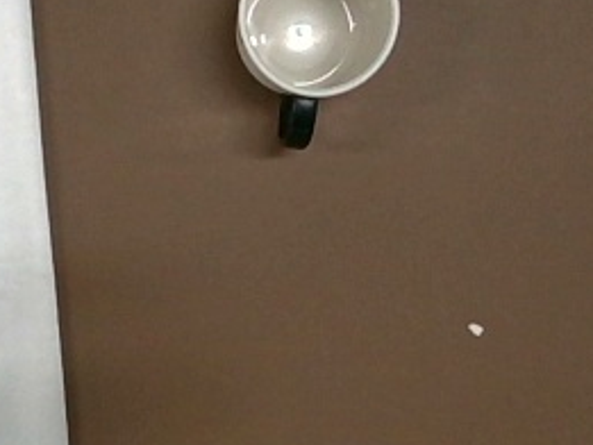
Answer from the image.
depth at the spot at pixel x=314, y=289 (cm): 62.5
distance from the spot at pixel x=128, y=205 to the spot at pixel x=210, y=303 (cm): 8.9
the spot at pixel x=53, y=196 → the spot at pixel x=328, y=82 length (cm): 20.4
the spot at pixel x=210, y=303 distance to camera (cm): 61.7
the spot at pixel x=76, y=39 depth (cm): 58.8
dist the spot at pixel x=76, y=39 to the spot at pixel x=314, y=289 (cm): 23.9
